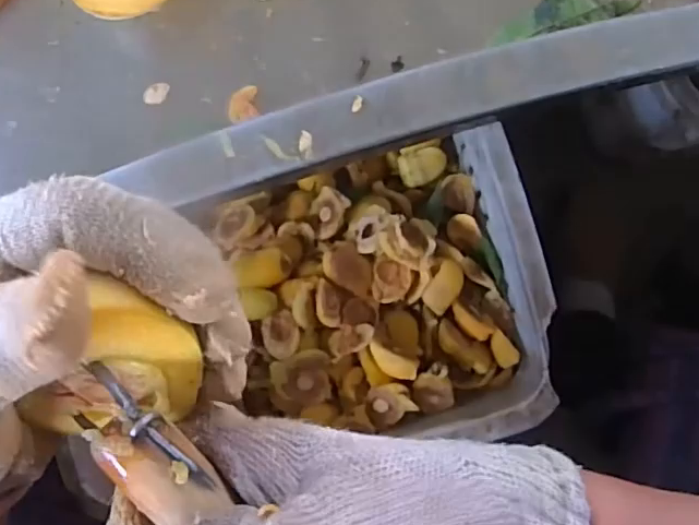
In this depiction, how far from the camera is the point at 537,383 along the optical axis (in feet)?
1.406

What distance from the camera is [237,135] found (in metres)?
0.263

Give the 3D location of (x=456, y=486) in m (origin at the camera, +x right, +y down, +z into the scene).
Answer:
(0.029, 0.055, 0.161)

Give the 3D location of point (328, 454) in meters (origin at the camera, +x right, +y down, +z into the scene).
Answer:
(-0.004, 0.049, 0.167)

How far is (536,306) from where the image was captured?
16.64 inches

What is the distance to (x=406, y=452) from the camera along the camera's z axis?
0.559 feet

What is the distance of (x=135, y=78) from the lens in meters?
0.322

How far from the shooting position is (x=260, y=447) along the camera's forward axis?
170 millimetres

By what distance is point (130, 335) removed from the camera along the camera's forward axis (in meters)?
0.154

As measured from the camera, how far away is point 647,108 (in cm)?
50.5

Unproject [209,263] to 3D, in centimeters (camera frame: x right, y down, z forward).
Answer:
(-3.4, 0.0, 15.9)

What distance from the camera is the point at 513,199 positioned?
42.4cm
